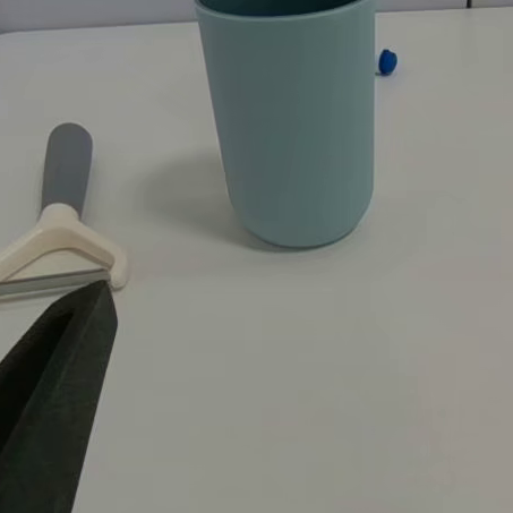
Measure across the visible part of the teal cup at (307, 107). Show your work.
Actual span ≈ 6.6 cm
Endpoints: (214, 110), (373, 105)
Span in the image = √((373 - 214)² + (110 - 105)²) = 159 px
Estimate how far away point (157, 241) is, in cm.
35.0
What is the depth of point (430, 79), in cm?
48.9
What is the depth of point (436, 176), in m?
0.386
